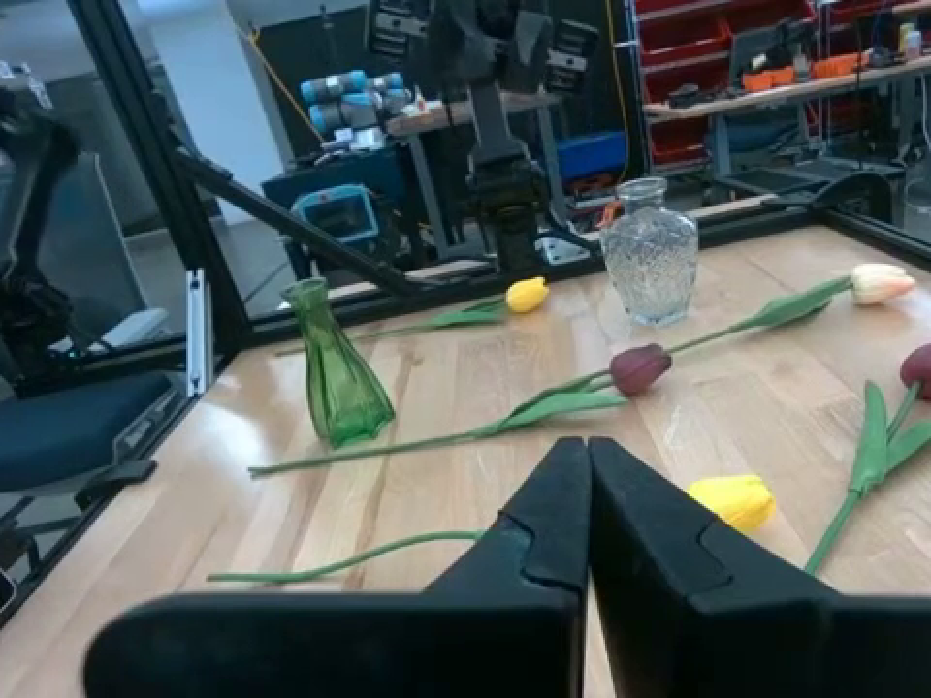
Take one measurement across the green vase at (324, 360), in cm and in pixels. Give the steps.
True size: about 13.2 cm
Edges: (288, 287), (363, 438)
Size in the image = sqrt((363 - 288)^2 + (438 - 287)^2) = 169 px
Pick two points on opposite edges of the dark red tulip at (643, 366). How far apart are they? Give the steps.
True size: about 4.7 cm
Edges: (613, 381), (668, 354)
Size in the image = sqrt((668 - 613)^2 + (381 - 354)^2) = 61 px
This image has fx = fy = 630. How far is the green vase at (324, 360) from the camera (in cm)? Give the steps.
Depth = focal length * true size / size in the image = 630 * 13.2 / 169 = 49.2 cm
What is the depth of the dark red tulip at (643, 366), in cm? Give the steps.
Depth = focal length * true size / size in the image = 630 * 4.7 / 61 = 48.5 cm
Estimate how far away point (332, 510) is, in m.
0.422
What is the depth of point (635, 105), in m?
4.245
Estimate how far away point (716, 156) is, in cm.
333.0
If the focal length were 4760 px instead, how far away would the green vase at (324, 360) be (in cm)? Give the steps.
Depth = focal length * true size / size in the image = 4760 * 13.2 / 169 = 371.8 cm
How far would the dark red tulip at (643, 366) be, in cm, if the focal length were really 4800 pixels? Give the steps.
Depth = focal length * true size / size in the image = 4800 * 4.7 / 61 = 369.8 cm
